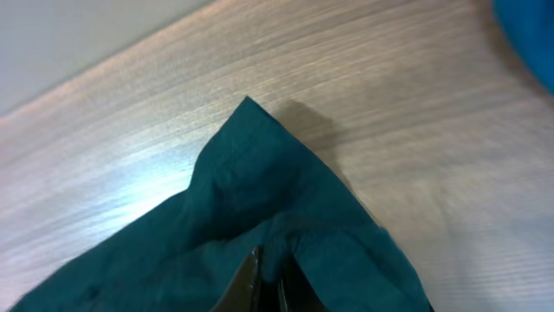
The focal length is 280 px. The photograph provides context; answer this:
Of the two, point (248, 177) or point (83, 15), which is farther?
point (83, 15)

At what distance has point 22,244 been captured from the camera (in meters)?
0.42

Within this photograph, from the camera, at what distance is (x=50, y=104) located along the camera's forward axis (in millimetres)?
456

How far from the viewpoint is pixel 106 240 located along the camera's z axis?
0.36 meters

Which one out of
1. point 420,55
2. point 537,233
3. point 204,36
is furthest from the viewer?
point 204,36

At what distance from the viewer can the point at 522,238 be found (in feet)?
0.69

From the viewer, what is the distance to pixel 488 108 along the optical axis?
0.771 ft

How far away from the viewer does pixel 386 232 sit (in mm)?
242

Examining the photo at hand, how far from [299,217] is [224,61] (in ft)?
0.69

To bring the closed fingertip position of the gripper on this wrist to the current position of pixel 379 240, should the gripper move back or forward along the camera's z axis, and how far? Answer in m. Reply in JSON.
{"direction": "forward", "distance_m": 0.146}

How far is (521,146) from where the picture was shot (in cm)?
22.2

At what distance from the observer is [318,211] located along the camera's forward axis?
261 millimetres

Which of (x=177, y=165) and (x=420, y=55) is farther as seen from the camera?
(x=177, y=165)

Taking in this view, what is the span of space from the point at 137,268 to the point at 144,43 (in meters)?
0.30

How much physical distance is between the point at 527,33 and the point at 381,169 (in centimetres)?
15.0

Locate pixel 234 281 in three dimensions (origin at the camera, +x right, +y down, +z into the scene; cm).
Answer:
(-1.0, 3.0, 6.7)

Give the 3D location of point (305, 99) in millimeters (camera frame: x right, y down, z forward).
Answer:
(33, -59, 297)

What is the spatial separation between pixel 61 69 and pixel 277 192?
15.81 inches

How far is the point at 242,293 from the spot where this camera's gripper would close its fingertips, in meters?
0.03

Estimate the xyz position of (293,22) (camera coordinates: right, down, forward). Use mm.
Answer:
(22, -152, 319)

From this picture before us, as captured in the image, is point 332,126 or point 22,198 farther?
point 22,198

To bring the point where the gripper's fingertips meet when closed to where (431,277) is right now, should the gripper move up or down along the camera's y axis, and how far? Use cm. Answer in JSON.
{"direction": "down", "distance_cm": 6.5}

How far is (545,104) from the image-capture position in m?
0.22

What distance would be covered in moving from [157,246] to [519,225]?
0.34 metres

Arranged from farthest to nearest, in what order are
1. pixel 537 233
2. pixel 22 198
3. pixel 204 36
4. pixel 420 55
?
pixel 22 198
pixel 204 36
pixel 420 55
pixel 537 233

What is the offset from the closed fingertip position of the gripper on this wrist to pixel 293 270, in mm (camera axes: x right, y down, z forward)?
(5, -5, -23)

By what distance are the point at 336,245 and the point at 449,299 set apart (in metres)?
0.10
